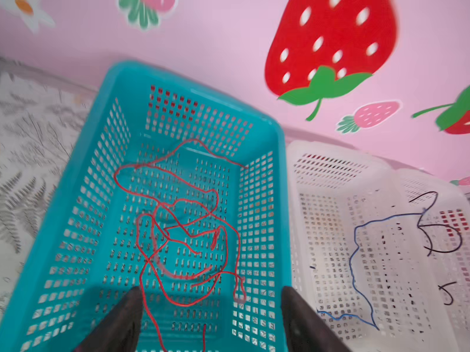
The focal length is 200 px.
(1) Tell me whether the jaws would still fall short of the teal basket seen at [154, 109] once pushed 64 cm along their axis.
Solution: no
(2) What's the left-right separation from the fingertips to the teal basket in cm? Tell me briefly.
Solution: Estimate: 8.7 cm to the left.
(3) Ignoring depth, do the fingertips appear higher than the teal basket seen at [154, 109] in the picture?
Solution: No.
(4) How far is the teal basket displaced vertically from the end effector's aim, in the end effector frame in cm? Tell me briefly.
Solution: 4.9 cm up.
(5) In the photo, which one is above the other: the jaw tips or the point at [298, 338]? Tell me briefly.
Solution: The jaw tips appear above the point at [298, 338] in the photo.
